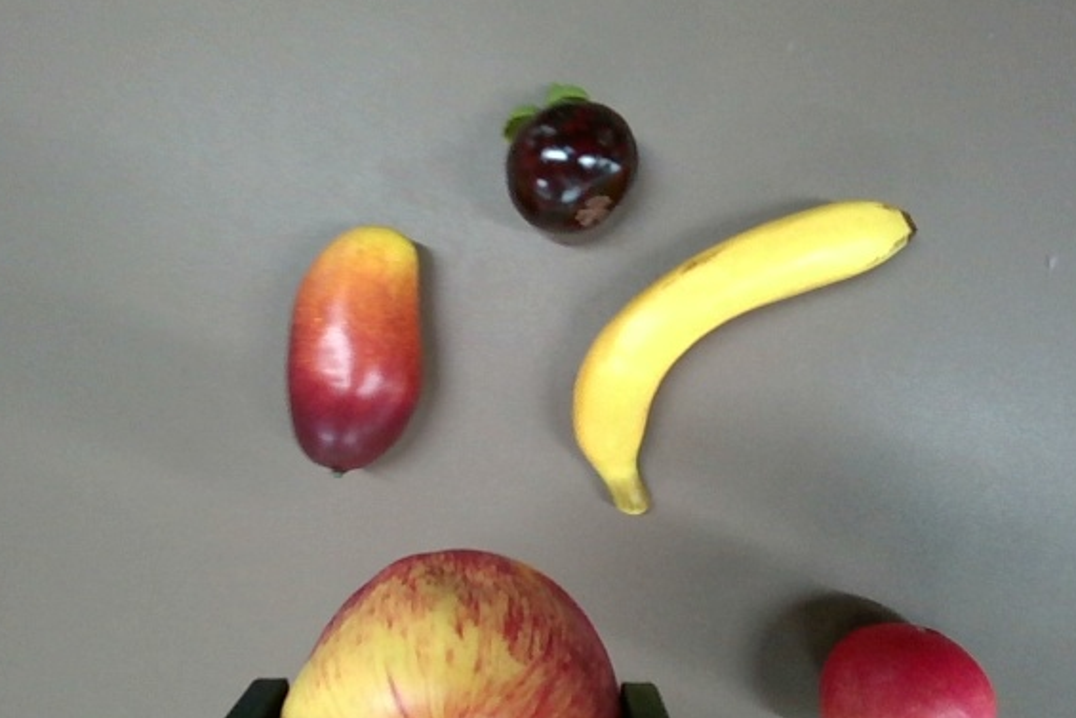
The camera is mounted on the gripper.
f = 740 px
the dark glossy round fruit at (x=572, y=160) aperture needed: 2.3 inches
the banana depth value: 13.0 inches
3D distance between the dark glossy round fruit at (x=572, y=160) and the banana at (x=791, y=256): 4.2 inches
